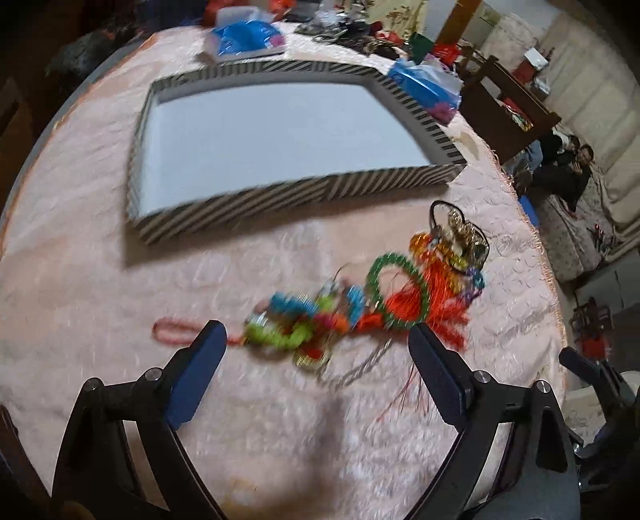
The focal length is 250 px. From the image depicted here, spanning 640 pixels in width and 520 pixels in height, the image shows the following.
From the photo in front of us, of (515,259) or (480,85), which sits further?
(480,85)

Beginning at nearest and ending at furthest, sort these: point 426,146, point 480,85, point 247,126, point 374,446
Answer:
point 374,446
point 247,126
point 426,146
point 480,85

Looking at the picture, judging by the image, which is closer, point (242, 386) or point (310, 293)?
point (242, 386)

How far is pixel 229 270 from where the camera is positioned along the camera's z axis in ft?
0.587

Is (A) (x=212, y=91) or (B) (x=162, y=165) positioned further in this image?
(A) (x=212, y=91)

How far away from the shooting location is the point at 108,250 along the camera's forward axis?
0.530 feet

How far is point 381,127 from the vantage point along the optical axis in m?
0.310

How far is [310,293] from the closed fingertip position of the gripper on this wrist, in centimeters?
5.5

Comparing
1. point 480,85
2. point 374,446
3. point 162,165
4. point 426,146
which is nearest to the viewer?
point 374,446

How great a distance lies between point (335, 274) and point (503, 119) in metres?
0.889

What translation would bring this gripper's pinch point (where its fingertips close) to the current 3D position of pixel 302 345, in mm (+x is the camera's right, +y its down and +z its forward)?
(-10, 22, 33)

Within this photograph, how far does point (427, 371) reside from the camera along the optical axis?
3.51 inches

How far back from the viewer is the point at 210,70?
0.793ft

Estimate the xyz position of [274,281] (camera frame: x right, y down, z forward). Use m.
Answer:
(-0.031, 0.015, 0.182)

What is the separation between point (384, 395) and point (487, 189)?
34.6 cm

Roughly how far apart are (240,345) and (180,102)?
340 millimetres

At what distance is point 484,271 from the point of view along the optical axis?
9.17 inches

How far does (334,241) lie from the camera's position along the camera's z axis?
208 millimetres

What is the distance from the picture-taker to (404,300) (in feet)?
0.636

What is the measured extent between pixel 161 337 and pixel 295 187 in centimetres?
15.0

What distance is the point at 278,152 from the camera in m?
0.243

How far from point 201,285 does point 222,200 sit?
0.212ft

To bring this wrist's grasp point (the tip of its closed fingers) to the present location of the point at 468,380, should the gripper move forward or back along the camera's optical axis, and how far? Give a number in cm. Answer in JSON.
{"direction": "back", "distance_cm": 6.4}

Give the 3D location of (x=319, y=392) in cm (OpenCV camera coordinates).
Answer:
(0.2, 9.0, 15.3)

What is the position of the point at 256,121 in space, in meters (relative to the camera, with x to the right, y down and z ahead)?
(-0.074, -0.174, 0.263)

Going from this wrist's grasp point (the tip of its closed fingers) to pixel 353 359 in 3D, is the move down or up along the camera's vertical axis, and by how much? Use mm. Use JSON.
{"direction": "down", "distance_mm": 36}

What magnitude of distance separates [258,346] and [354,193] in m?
0.159
